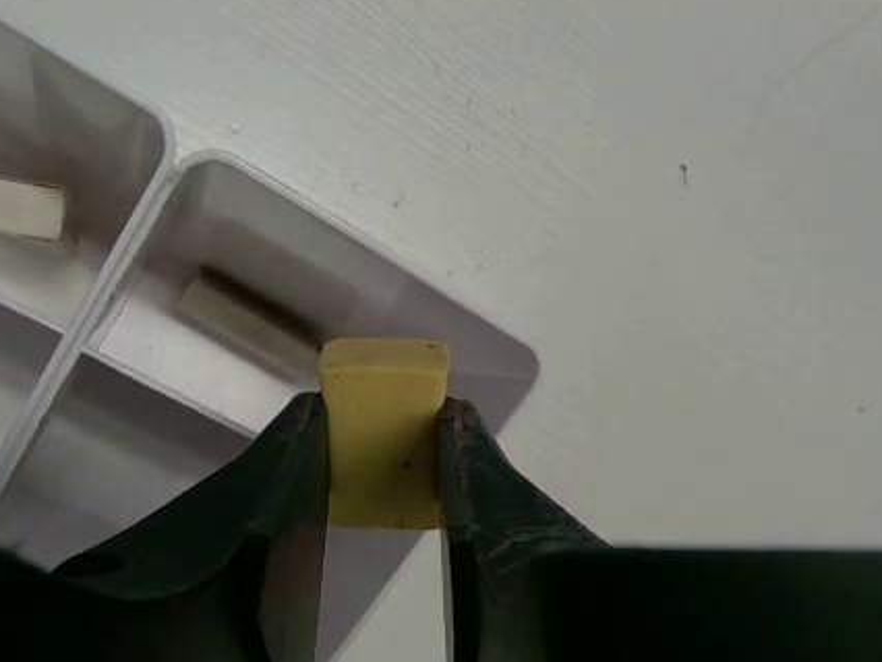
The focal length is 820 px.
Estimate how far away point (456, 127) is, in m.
0.337
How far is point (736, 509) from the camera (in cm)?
37.2
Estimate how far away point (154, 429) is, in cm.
28.6
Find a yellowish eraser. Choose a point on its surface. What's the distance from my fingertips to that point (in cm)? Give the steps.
Where the fingertips would meet: pixel (385, 416), depth ~ 14.9 cm
Yellowish eraser: pixel (381, 387), depth ~ 13.8 cm
Forward = object depth - fingertip depth = 13.8 - 14.9 = -1.1 cm
Right of the fingertips ~ 0.0 cm
Down from the fingertips ~ -0.6 cm
Distance = sqrt(forward**2 + right**2 + down**2) = sqrt((-1.1)**2 + 0.0**2 + (-0.6)**2) = 1.3 cm
